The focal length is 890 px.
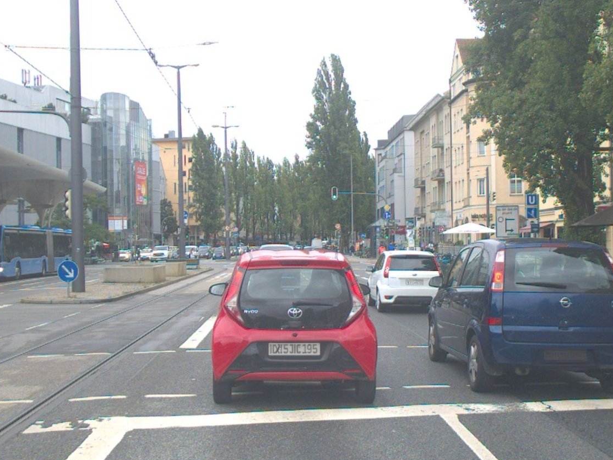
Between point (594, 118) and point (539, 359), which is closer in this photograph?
point (539, 359)

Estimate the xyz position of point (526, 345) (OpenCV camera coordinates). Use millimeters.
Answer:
(2173, 1088, 8797)

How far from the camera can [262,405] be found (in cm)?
838

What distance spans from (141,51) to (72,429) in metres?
13.5

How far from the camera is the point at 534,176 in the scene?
3880 cm

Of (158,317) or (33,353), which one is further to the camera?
(158,317)

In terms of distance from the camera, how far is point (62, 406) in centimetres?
853

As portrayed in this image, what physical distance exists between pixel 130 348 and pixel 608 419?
25.3 ft

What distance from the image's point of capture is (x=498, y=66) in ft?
129

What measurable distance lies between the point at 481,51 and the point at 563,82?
9019mm

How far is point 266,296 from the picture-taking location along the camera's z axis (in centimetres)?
845

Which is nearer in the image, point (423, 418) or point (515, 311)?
point (423, 418)

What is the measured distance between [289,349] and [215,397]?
893 millimetres

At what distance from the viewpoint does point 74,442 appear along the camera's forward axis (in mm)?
6914

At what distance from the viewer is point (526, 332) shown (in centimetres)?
881

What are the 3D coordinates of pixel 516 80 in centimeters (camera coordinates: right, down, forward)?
(897, -609, 3809)

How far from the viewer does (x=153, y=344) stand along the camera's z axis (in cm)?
1392

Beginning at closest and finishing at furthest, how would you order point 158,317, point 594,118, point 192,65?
1. point 158,317
2. point 594,118
3. point 192,65

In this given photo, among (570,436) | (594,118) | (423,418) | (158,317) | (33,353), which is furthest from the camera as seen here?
(594,118)

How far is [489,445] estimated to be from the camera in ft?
22.6

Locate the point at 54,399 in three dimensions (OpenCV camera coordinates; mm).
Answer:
(-2538, 1627, 8916)

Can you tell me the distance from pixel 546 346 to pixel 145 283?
28352 millimetres

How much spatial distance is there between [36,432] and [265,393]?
2.69 metres
